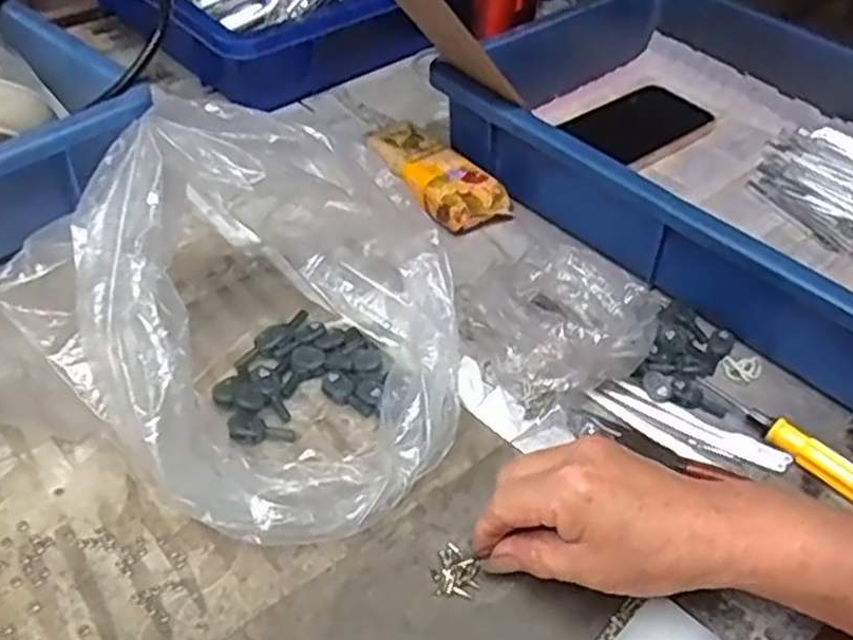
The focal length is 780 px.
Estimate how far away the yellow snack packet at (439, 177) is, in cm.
56.3
